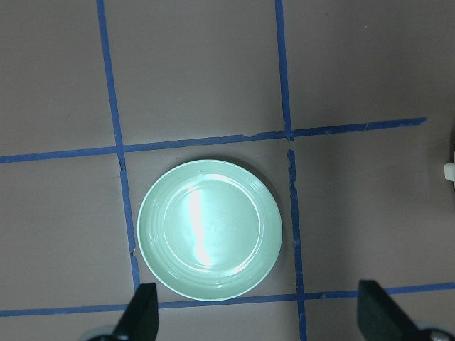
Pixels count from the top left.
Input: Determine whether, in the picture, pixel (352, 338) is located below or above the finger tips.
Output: below
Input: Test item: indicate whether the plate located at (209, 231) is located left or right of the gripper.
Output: left
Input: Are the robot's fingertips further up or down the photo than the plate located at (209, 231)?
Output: down
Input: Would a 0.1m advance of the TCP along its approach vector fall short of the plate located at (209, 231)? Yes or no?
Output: yes
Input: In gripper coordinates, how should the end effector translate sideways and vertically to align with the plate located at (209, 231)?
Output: left by 0.042m; down by 0.065m
